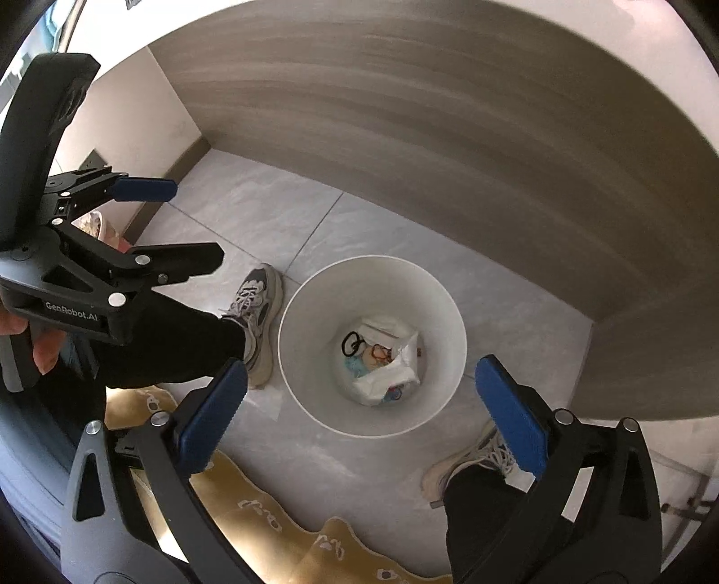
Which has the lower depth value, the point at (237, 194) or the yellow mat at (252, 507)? yellow mat at (252, 507)
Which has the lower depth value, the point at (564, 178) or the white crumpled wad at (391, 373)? point at (564, 178)
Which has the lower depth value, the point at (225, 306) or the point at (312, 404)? point at (312, 404)
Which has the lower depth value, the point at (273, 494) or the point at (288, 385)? point at (288, 385)
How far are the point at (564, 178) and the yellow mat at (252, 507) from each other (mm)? 762
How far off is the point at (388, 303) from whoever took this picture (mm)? 489
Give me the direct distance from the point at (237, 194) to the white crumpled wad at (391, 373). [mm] 709
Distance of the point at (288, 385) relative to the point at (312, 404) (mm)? 50
